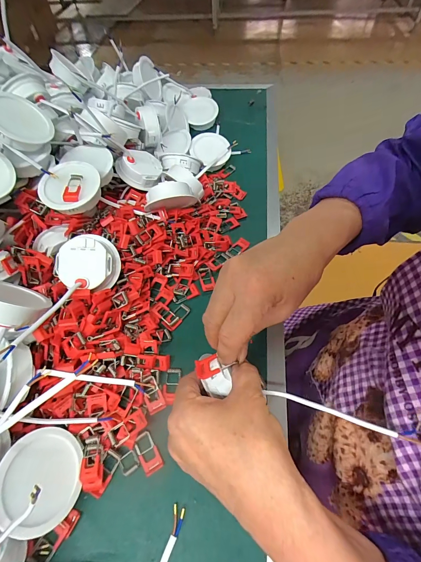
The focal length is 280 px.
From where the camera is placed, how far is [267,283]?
19.5cm

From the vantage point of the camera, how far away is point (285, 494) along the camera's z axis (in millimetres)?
155

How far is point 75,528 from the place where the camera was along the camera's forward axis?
242 mm

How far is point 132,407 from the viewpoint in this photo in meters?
0.287

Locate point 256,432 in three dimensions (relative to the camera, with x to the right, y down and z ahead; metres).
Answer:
(0.028, 0.094, 0.175)

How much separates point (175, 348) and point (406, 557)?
24.2 cm

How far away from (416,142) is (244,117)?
414 millimetres

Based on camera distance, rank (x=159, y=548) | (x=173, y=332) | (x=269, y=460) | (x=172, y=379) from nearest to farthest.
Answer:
1. (x=269, y=460)
2. (x=159, y=548)
3. (x=172, y=379)
4. (x=173, y=332)

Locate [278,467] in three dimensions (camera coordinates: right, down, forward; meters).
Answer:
(0.039, 0.107, 0.162)

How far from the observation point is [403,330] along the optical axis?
220mm

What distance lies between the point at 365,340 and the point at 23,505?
0.332m

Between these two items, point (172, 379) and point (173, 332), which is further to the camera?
point (173, 332)

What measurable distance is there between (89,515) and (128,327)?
169 millimetres

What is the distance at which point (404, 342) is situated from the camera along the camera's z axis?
0.711ft

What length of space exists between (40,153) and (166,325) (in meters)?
0.266

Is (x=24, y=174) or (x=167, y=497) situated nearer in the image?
(x=167, y=497)

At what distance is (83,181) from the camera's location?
340 millimetres

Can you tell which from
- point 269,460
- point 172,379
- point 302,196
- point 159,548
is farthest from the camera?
point 302,196

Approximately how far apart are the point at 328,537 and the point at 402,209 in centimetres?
28.7

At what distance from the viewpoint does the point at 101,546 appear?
236mm

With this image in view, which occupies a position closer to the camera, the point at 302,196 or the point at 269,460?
the point at 269,460

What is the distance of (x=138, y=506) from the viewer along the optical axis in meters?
0.250

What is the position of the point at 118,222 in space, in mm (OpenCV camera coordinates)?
(-117, -74, 359)
